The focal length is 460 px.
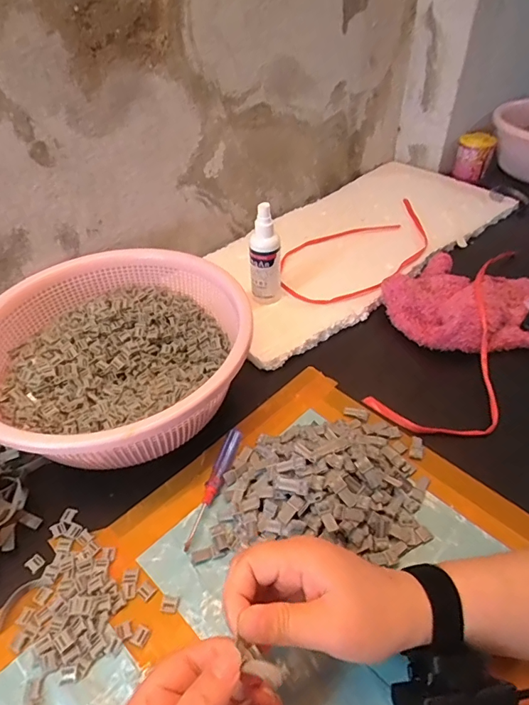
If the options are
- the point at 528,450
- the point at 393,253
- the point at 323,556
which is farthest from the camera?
the point at 393,253

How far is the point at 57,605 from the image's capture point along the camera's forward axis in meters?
0.351

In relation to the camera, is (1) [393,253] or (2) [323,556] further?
(1) [393,253]

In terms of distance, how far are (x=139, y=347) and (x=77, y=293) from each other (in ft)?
0.362

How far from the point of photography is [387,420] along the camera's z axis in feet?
1.569

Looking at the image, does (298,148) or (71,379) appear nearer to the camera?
(71,379)

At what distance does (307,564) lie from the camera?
0.893 ft

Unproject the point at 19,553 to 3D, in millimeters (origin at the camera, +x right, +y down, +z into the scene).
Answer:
(-210, 173, 390)

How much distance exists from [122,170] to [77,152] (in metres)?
0.057

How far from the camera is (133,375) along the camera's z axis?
1.631ft

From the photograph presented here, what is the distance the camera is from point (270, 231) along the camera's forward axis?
0.528m

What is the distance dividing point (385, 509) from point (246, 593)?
16.9 centimetres

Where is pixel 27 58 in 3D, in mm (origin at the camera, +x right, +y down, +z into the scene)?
(-217, -270, 418)

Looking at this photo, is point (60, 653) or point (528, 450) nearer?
point (60, 653)

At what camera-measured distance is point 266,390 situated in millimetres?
542

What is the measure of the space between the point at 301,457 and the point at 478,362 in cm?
24.6

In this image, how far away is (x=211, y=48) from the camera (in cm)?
52.7

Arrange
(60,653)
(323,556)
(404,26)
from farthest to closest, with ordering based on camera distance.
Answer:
(404,26) > (60,653) > (323,556)

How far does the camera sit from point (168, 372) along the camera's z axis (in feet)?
1.649

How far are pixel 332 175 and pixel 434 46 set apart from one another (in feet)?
0.756

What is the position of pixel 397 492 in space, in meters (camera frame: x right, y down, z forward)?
(0.121, 0.128, 0.414)

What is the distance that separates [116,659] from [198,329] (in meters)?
0.317

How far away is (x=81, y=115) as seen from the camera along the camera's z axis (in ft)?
1.553
